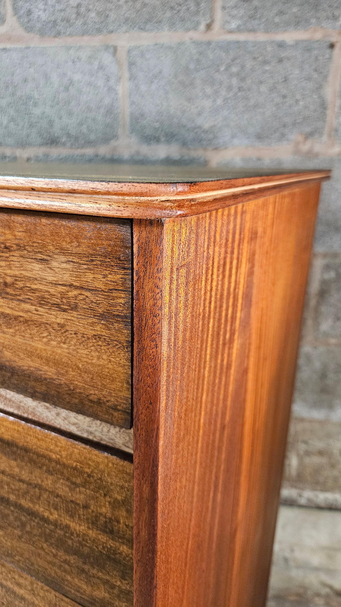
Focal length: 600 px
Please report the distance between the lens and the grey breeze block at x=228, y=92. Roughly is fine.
approximately 131 cm
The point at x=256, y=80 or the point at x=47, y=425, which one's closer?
the point at x=47, y=425
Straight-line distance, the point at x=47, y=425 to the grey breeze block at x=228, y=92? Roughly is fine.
approximately 86 cm
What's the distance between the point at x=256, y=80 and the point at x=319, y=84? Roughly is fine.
approximately 13 cm
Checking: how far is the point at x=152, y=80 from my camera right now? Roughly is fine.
approximately 134 cm
